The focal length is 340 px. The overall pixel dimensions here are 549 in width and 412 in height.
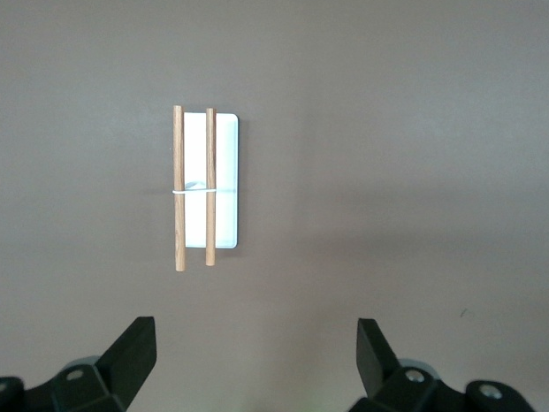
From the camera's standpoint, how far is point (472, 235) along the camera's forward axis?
0.639 m

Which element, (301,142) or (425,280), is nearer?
(301,142)

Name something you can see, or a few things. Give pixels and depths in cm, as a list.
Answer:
- hanging rack (207, 186): 52.7 cm

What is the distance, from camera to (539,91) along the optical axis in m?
0.600

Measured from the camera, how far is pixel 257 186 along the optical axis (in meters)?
0.623

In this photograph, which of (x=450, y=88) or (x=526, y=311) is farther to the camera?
(x=526, y=311)

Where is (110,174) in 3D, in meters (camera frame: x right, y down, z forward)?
(-0.297, -0.057, 0.619)

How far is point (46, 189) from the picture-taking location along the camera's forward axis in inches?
24.48

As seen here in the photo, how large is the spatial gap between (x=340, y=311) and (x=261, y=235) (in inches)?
8.48

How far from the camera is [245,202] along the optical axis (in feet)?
2.058

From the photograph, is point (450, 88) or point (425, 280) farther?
point (425, 280)

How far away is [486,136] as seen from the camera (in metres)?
0.611

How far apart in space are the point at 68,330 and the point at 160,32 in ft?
1.907

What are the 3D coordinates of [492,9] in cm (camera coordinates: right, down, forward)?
(37.2, -33.6, 58.0)

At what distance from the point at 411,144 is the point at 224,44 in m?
0.371

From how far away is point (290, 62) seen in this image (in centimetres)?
59.2

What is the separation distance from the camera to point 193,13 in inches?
22.82

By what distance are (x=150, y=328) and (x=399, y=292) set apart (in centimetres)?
59.7
